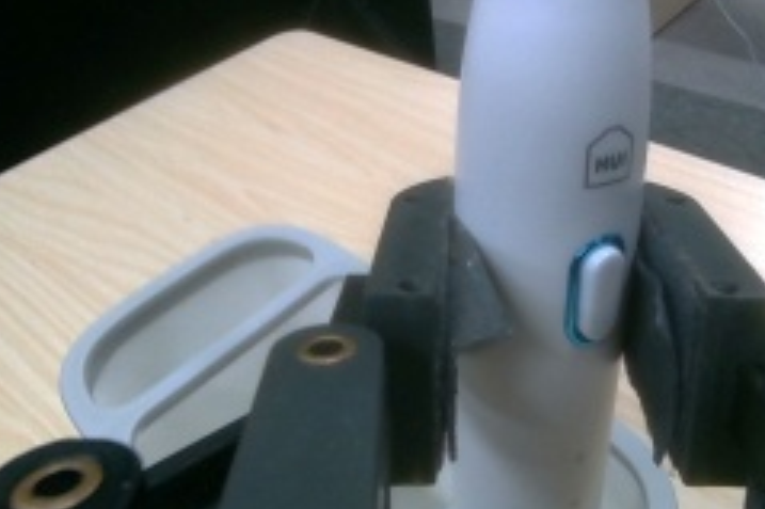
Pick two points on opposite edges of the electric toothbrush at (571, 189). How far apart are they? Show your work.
True size ≈ 2.4 cm
Edges: (454, 183), (640, 193)
Apparent size = sqrt((640 - 454)^2 + (193 - 183)^2) = 186 px
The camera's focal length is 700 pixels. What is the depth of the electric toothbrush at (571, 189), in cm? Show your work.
Depth = focal length * true size / apparent size = 700 * 2.4 / 186 = 9.0 cm
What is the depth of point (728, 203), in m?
0.36
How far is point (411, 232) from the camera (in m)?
0.09
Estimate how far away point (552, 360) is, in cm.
9.1
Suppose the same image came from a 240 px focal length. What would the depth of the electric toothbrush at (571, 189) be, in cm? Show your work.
Depth = focal length * true size / apparent size = 240 * 2.4 / 186 = 3.1 cm
